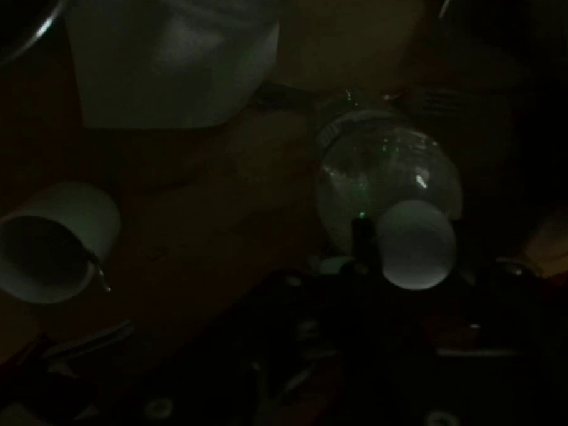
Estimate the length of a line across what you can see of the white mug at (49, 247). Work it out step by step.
Real span ~ 8.3 cm
Edge pixels: (23, 205), (77, 293)
Apparent span = sqrt((77 - 23)**2 + (293 - 205)**2) = 103 px
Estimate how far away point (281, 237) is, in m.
0.48
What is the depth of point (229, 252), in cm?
48.4
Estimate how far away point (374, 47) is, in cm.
41.6
